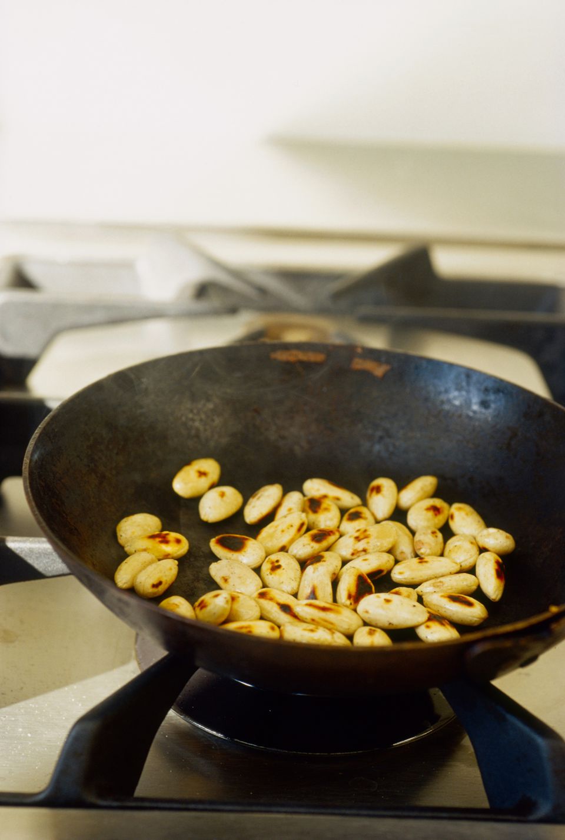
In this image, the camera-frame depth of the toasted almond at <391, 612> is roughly 0.336 m.
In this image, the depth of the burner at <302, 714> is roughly 0.333 m.
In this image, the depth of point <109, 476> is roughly 0.388 m.
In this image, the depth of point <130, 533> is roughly 0.370 m.
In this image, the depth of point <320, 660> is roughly 0.272 m.
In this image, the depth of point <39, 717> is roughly 0.334 m.
